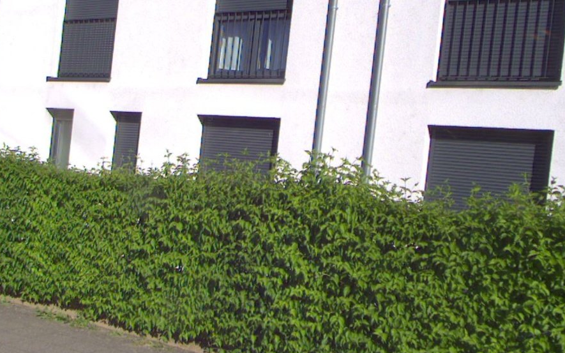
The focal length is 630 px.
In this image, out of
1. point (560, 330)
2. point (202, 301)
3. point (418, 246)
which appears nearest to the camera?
point (560, 330)

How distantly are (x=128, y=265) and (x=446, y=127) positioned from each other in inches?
178

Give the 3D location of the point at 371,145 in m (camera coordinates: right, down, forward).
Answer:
(1.14, -0.38, 8.42)

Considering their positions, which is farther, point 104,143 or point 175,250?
point 104,143

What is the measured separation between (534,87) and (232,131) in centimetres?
414

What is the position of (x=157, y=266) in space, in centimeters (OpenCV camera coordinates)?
(-115, 79, 563)

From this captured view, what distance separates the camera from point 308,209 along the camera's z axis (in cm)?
502

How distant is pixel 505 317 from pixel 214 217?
233 cm

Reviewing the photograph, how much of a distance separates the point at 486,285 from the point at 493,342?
14.7 inches

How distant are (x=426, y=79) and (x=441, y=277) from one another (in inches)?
169

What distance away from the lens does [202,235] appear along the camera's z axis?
5.43 meters

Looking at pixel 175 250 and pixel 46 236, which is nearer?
pixel 175 250

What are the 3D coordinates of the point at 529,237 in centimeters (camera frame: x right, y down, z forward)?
(157, 38, 423)

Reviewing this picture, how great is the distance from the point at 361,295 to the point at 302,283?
0.48m

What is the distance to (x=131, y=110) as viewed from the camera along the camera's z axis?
10.3 meters

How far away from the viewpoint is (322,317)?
4.86m

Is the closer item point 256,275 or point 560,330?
point 560,330

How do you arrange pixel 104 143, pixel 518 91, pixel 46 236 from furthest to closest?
pixel 104 143 → pixel 518 91 → pixel 46 236

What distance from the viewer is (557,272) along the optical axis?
4.22 metres

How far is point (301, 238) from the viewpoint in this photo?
4986 millimetres

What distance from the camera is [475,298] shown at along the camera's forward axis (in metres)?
4.44

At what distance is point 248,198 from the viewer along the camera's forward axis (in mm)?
5252

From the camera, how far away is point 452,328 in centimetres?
451
